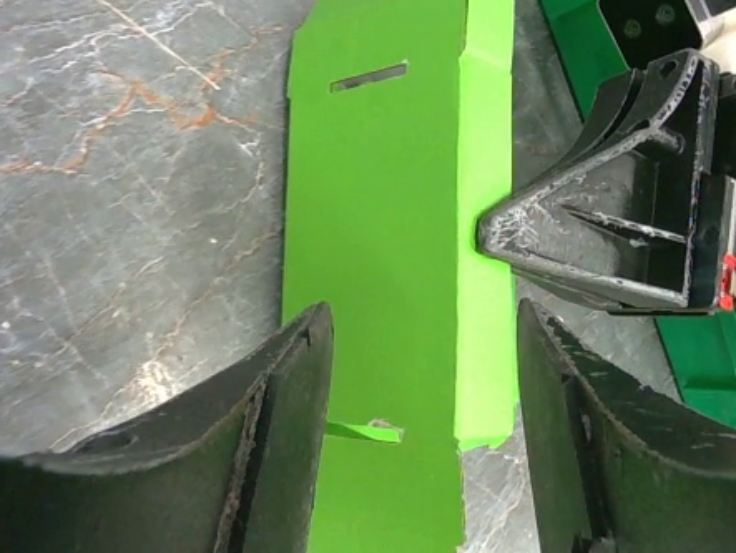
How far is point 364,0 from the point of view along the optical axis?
9.32 inches

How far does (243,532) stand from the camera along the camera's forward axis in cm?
8.7

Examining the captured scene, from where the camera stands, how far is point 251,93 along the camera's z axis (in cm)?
25.2

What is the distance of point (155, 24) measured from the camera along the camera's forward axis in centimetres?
23.2

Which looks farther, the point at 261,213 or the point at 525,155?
the point at 525,155

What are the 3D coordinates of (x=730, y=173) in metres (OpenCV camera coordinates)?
(0.137, -0.039, 0.232)

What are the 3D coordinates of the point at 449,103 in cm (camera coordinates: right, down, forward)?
(2.6, -5.6, 20.5)

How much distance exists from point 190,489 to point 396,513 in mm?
150

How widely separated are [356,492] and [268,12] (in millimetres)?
184

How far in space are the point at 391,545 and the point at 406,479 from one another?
0.022 m

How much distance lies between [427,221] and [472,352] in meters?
0.044

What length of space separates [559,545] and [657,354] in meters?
0.337

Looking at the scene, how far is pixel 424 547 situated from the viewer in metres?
0.200

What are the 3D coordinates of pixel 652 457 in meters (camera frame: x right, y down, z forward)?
(0.029, 0.018, 0.064)

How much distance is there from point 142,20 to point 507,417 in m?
0.183

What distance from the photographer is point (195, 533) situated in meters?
0.070

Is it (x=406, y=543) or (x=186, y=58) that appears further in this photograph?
(x=186, y=58)

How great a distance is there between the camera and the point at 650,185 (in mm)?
236

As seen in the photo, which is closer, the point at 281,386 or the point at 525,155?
the point at 281,386

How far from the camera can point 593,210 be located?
0.221 metres

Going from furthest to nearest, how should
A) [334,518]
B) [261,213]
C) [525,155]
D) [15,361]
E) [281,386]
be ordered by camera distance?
[525,155] > [261,213] > [334,518] > [15,361] > [281,386]

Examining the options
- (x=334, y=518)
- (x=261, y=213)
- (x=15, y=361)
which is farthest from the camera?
(x=261, y=213)

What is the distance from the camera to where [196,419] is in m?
0.088
